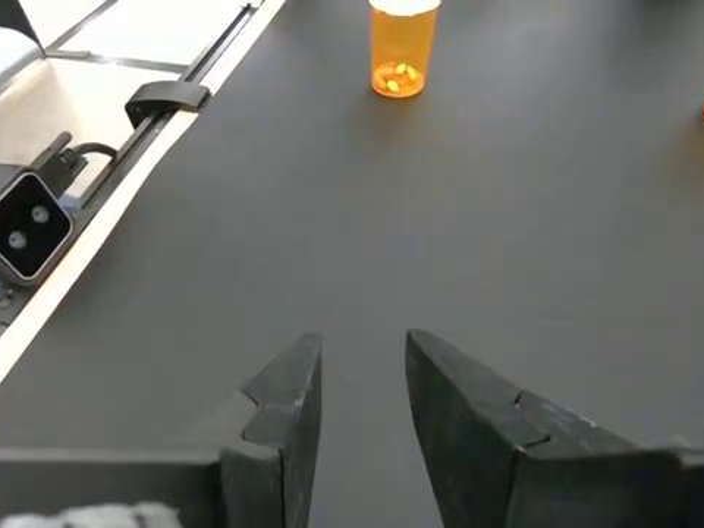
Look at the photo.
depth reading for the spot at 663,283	24.1 cm.
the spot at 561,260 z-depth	25.0 cm.
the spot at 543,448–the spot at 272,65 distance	36.6 cm.
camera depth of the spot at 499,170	29.1 cm.
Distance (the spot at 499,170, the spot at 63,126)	183.0 cm.
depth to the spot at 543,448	5.8 cm.
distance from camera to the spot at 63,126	165.3 cm.
